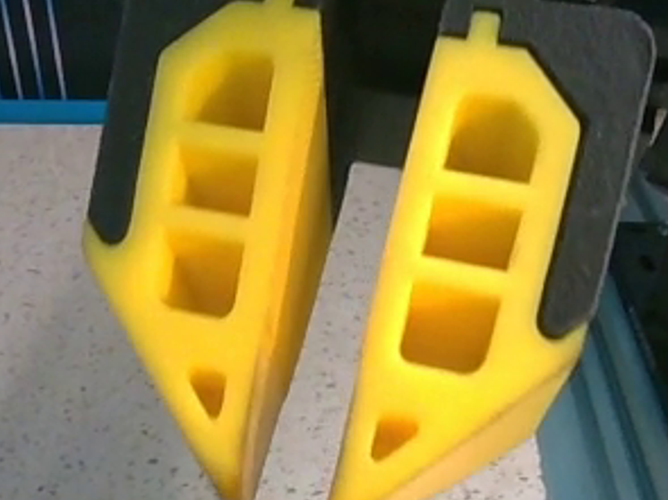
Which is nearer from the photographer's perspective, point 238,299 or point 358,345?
point 238,299

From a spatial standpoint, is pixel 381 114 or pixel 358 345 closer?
pixel 381 114

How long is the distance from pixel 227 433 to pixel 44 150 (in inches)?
21.24

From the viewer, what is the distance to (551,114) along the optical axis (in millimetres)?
106

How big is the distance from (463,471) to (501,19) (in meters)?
0.055

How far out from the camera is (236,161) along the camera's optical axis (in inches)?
4.39

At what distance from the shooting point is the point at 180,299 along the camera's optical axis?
0.378 feet

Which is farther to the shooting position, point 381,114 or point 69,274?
point 69,274

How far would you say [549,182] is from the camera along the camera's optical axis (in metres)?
0.105

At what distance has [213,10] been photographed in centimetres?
11.5

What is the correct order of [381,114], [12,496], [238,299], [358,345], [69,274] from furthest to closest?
[69,274]
[358,345]
[12,496]
[381,114]
[238,299]

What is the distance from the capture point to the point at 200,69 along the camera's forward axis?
0.113 meters

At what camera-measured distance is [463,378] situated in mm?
103

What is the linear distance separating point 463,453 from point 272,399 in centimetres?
2.8

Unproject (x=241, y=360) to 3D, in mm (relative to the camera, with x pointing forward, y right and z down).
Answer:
(106, -11, 14)

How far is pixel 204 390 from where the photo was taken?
4.27 inches

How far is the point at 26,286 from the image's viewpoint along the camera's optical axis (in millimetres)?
456

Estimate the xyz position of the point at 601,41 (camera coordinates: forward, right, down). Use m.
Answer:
(0.107, 0.032, -0.025)

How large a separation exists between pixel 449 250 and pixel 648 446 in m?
0.277

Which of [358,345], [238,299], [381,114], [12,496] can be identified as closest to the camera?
[238,299]

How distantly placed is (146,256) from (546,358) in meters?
0.050

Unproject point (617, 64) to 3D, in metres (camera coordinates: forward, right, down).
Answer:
(0.107, 0.033, -0.022)

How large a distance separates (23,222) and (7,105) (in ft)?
0.742
